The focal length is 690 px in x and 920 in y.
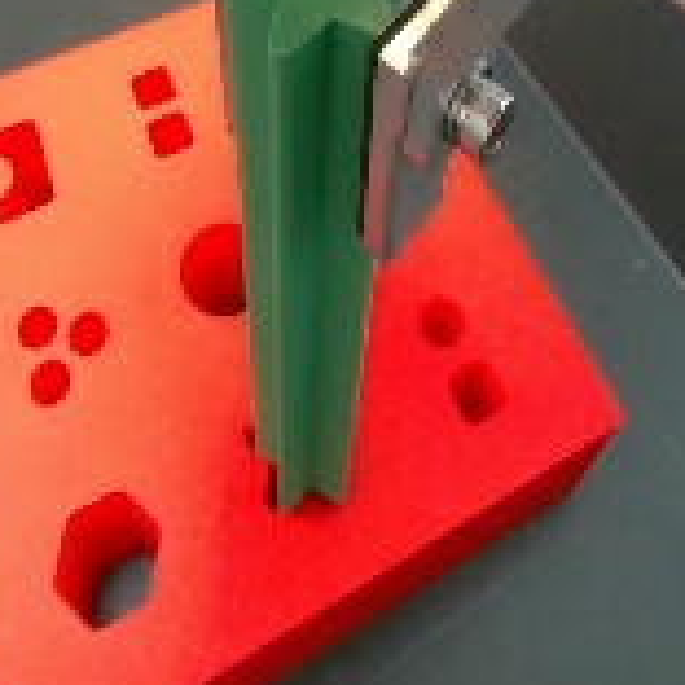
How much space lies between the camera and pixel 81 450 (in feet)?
0.79

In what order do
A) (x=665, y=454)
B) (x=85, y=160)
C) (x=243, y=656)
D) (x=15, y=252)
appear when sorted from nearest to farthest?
(x=243, y=656) < (x=15, y=252) < (x=85, y=160) < (x=665, y=454)

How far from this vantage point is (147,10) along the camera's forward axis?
40.7cm

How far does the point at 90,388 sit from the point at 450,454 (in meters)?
0.13

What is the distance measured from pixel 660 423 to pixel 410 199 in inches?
9.57

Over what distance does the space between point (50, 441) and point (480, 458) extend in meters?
0.16

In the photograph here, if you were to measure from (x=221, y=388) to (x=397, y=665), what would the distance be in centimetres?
10.6

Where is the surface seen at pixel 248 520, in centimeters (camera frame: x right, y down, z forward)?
(-3.3, 4.6, 23.7)

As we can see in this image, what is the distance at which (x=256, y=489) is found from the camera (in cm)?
24.2

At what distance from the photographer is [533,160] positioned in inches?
15.10

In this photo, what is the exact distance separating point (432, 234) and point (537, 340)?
0.177 feet

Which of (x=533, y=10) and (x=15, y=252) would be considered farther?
(x=533, y=10)

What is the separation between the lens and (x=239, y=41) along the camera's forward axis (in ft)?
0.43

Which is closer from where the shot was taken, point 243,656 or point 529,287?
point 243,656

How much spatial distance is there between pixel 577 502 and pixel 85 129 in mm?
250

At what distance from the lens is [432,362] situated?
0.27 m

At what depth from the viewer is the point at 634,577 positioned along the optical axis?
29.6cm

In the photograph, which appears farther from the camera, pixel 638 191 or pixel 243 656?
pixel 638 191

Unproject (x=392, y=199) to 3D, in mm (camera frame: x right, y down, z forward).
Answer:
(9, -19, 124)

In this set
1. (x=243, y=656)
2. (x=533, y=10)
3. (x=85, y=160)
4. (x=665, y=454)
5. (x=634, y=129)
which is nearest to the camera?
(x=243, y=656)

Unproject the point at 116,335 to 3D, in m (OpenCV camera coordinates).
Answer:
(-0.088, -0.002, 0.260)

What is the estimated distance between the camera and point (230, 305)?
1.046 ft

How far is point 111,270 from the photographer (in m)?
0.27
